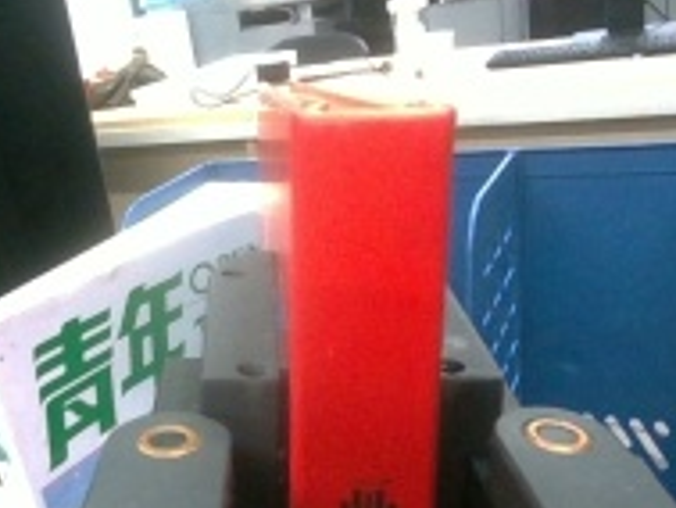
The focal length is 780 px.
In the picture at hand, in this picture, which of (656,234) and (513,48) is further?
(513,48)

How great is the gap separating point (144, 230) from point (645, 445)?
0.866 feet

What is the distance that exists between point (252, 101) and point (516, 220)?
147.3 cm

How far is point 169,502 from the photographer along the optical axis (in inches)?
2.45

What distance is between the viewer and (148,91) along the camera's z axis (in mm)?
1987

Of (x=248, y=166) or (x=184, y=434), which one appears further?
(x=248, y=166)

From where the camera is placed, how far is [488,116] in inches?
59.68

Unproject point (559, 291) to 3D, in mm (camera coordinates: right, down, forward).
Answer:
(103, 18, 381)

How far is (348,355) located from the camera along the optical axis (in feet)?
0.230

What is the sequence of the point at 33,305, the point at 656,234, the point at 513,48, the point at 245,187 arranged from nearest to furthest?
the point at 33,305 → the point at 656,234 → the point at 245,187 → the point at 513,48

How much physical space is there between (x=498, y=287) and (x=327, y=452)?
27.9cm

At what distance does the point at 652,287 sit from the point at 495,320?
0.079 m

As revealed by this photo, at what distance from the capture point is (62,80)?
58.78 inches

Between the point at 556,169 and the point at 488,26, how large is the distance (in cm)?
358.8

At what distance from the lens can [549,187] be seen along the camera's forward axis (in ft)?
1.200

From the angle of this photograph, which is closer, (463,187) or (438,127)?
(438,127)

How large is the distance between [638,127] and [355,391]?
1.498 metres

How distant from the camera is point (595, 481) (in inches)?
2.74

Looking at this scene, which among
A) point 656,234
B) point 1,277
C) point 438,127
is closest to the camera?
point 438,127

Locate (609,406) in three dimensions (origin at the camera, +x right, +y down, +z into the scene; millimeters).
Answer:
(131, 74, 395)

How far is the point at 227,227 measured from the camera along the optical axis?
36.5cm

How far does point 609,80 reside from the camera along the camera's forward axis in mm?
1485

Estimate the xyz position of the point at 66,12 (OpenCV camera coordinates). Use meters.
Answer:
(-0.526, -0.467, 1.455)
